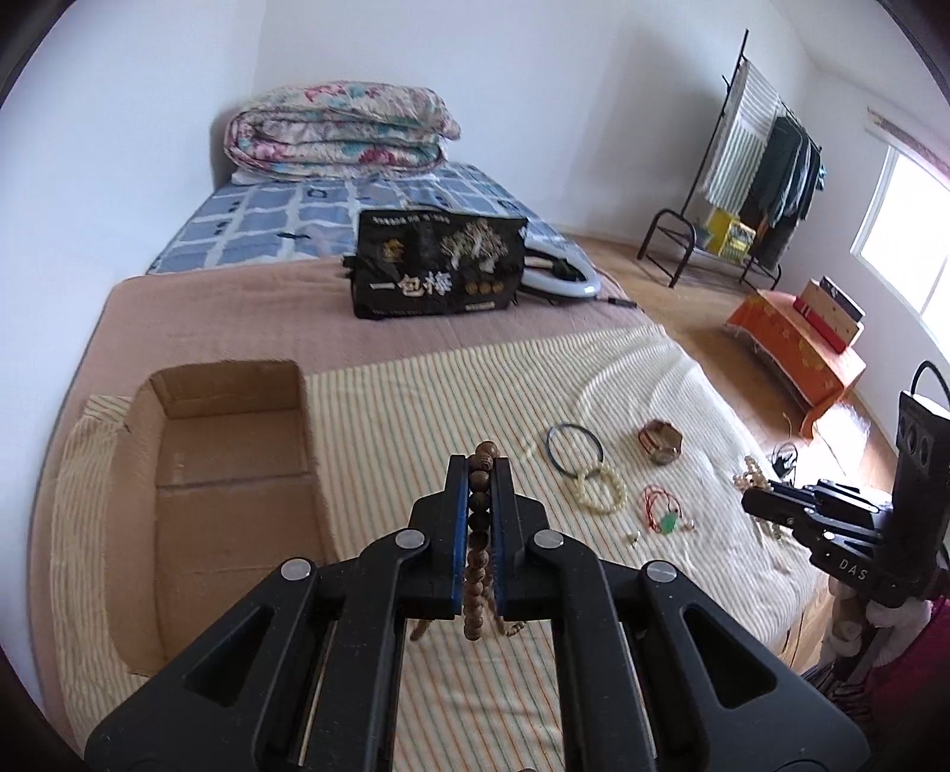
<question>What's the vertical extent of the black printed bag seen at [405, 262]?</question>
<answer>approximately 13.2cm</answer>
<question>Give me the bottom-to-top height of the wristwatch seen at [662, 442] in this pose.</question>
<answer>approximately 1.7cm</answer>
